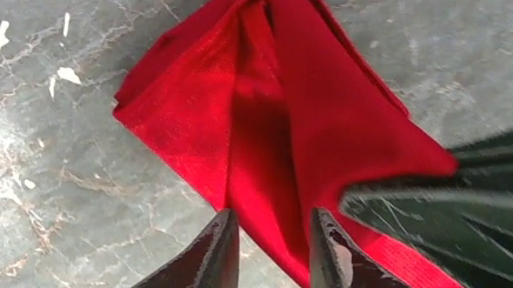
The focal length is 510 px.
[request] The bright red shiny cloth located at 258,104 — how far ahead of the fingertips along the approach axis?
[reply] Approximately 0.052 m.
